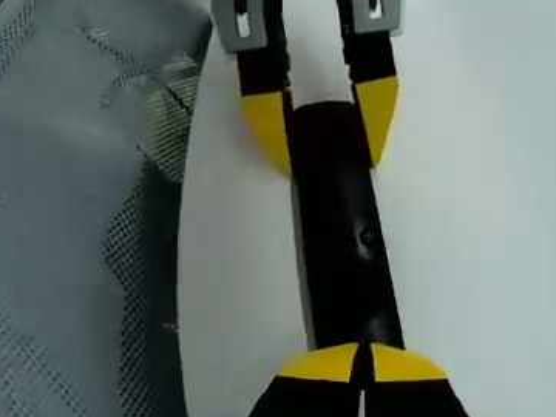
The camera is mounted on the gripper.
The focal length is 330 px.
(1) distance camera the spot at x=366, y=213
Roughly is fine.
Solution: About 147 mm
(2) Which is farther away in this picture, the spot at x=216, y=264 or the spot at x=196, y=127?
Solution: The spot at x=196, y=127
(3) What's the depth to the spot at x=473, y=288? Roughly is fine.
Solution: About 127 mm
(4) Under 400 mm from the camera, the spot at x=91, y=264? Yes or no?
Solution: Yes
(5) depth of the spot at x=411, y=81
Roughly is fine.
Solution: About 182 mm
(6) What is the depth value of the spot at x=218, y=311? Roughly is fine.
Solution: About 154 mm
(7) Estimate, in the real 3D scene, the distance from the spot at x=411, y=81 to the spot at x=218, y=311. Roughly is fine.
Solution: About 175 mm
